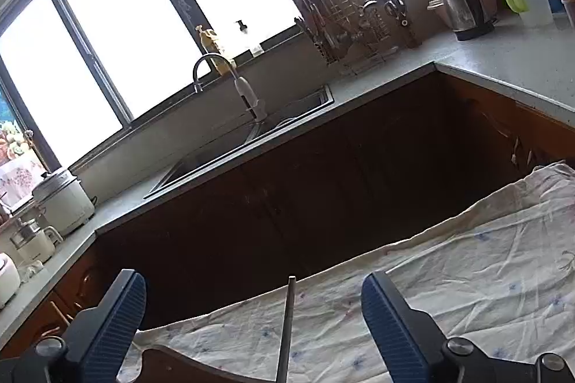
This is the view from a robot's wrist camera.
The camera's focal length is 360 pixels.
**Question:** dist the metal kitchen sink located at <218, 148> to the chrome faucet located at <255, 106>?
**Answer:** 25.3 cm

